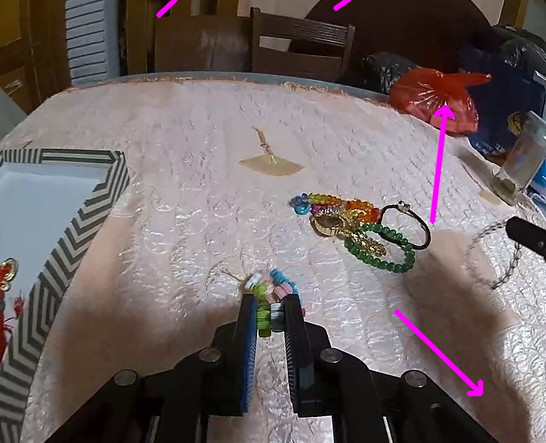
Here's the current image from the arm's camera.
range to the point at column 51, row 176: 244 mm
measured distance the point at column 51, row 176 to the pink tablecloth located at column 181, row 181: 170 mm
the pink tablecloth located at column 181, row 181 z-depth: 271 mm
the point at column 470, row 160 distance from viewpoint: 447 mm
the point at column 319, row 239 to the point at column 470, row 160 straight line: 438 mm
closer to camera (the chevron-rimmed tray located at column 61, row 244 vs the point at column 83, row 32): the chevron-rimmed tray located at column 61, row 244
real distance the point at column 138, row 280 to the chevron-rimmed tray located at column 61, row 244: 65 mm
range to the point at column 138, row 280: 184 mm
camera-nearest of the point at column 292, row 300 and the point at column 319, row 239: the point at column 292, row 300
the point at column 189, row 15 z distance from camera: 754 mm
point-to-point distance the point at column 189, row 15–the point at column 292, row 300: 1054 mm
